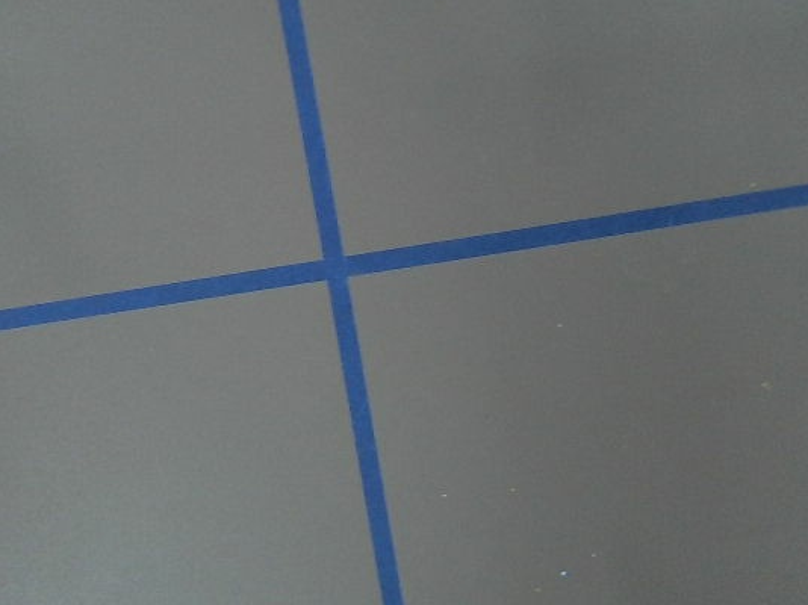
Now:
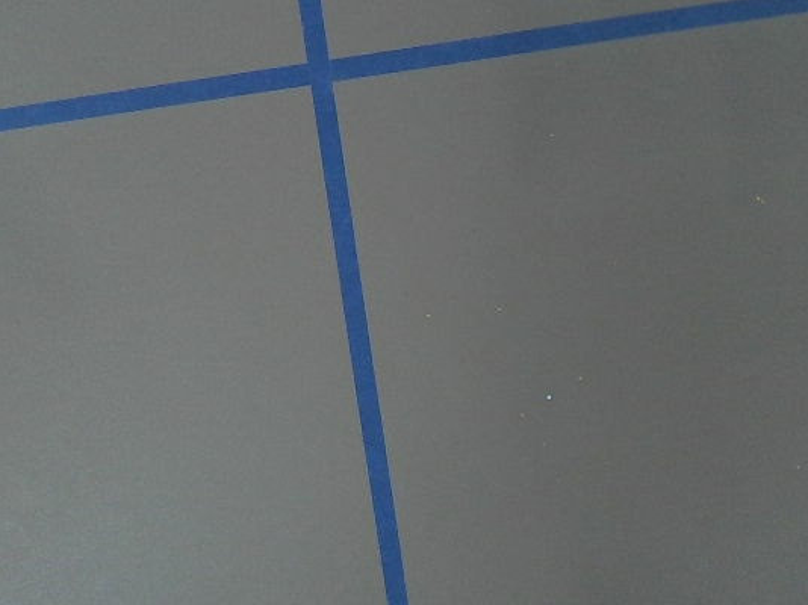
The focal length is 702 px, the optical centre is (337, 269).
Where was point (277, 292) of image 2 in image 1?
[296, 474]
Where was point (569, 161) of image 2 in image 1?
[577, 349]
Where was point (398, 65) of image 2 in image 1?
[410, 261]
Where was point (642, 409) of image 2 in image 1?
[652, 584]
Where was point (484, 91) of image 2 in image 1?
[494, 284]
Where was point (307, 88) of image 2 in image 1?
[324, 283]
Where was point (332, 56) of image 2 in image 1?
[346, 253]
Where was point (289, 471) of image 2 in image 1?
out of view
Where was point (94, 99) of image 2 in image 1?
[122, 295]
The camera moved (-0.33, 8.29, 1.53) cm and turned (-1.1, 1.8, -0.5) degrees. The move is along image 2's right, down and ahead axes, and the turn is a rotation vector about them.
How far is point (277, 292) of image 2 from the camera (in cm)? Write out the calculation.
Same point in image 1: (296, 474)
Lens distortion: small
Corrected for the turn = (296, 474) rotated by (1.1, -1.8, 0.5) degrees = (272, 459)
Shift in y = 459 - 292 = 167 px
Pixels from centre = 459 - 269 = 190 px
Depth = (focal length × move down - pixels from centre × move ahead) / shift = (702 × 8.29 - 190 × 1.53) / 167 = (5819.58 - 290.7) / 167 = 5528.88 / 167 = 33.1 cm
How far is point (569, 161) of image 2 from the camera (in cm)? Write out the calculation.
Same point in image 1: (577, 349)
Lens distortion: small
Corrected for the turn = (577, 349) rotated by (1.1, -1.8, 0.5) degrees = (552, 337)
Shift in y = 337 - 161 = 176 px
Pixels from centre = 337 - 269 = 68 px
Depth = (focal length × move down - pixels from centre × move ahead) / shift = (702 × 8.29 - 68 × 1.53) / 176 = (5819.58 - 104.04) / 176 = 5715.54 / 176 = 32.5 cm
